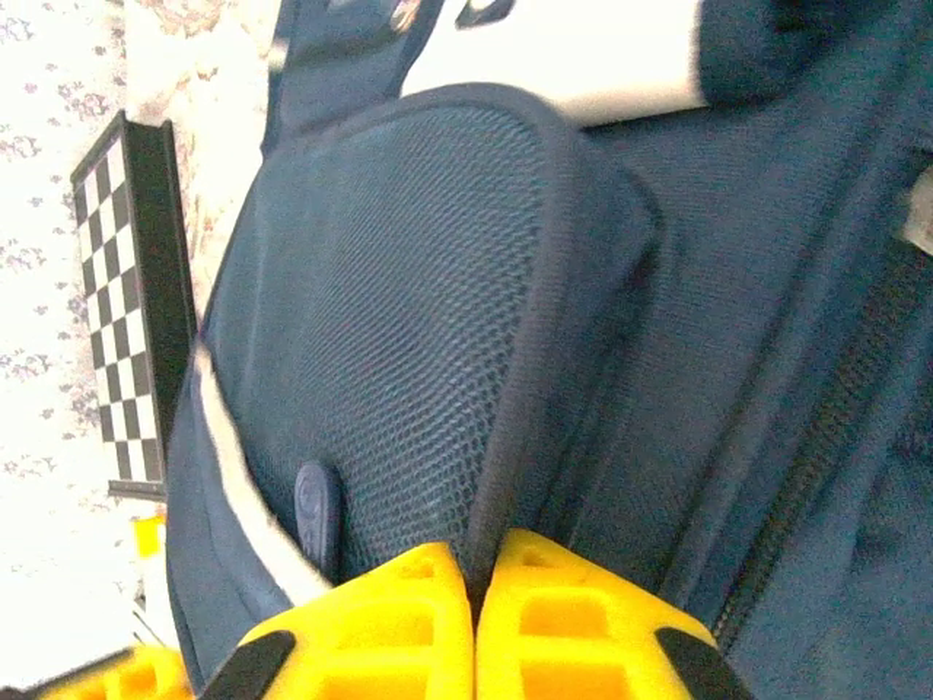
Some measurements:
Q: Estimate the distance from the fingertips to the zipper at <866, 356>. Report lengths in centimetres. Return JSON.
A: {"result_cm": 8}
